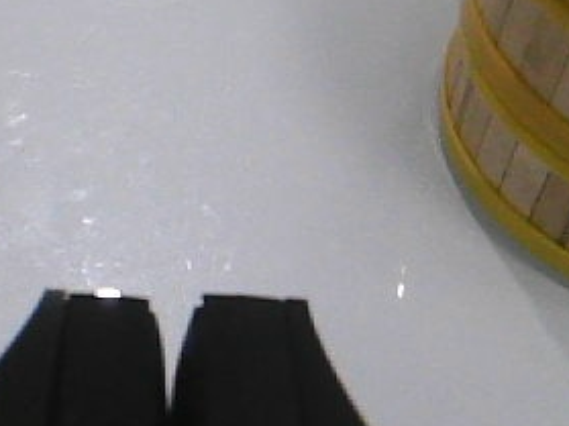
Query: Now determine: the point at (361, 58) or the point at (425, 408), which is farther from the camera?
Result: point at (361, 58)
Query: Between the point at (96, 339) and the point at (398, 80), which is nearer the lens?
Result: point at (96, 339)
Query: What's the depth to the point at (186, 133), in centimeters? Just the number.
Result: 47
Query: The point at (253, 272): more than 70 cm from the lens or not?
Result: nope
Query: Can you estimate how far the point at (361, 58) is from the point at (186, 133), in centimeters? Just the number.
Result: 10
